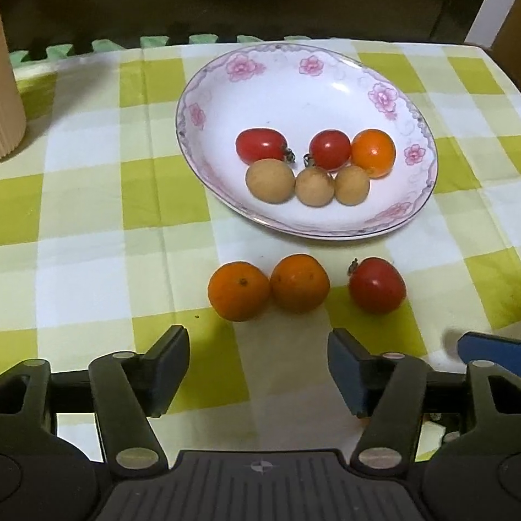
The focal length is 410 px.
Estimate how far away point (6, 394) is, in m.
0.076
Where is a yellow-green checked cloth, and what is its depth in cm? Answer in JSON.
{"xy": [64, 253], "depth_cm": 22.6}
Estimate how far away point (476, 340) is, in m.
0.192
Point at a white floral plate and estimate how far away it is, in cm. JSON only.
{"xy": [300, 91], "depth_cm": 31.2}
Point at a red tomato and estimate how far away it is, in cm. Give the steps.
Pixel: (376, 286)
Endpoints: (377, 258), (377, 314)
Size in the image = 314 - 258 = 56 px
True size ≈ 3.2 cm
Depth = focal length * true size / size in the image = 410 * 3.2 / 56 = 23.4 cm
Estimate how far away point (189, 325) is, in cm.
21.8
